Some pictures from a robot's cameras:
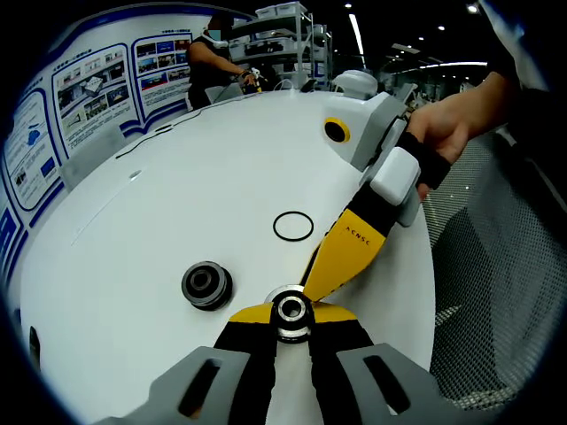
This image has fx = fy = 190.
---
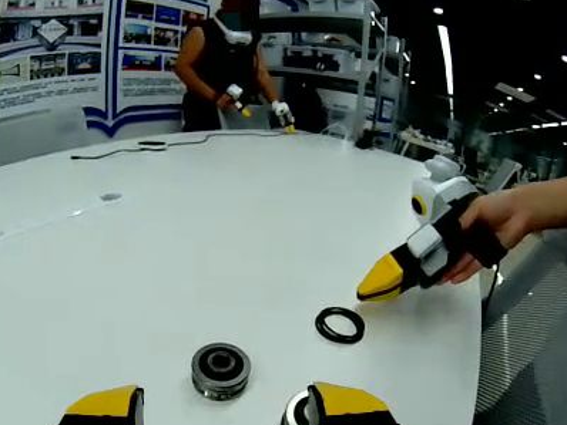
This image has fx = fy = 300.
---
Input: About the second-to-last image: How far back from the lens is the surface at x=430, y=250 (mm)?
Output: I'd say 165 mm.
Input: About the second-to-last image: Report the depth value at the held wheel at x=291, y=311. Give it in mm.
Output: It's about 125 mm away.
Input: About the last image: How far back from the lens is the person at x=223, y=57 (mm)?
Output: Close to 1418 mm.
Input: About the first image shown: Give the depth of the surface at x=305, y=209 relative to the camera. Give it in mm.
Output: It's about 224 mm away.
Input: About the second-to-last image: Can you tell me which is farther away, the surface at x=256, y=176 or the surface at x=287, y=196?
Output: I'd go with the surface at x=256, y=176.
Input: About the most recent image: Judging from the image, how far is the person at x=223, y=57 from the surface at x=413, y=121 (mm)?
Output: Around 4723 mm.
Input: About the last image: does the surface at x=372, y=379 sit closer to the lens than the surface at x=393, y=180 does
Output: Yes
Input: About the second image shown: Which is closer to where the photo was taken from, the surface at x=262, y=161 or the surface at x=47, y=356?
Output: The surface at x=47, y=356, it seems.
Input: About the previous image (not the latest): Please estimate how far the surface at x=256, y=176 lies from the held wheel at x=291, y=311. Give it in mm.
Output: 213 mm or so.
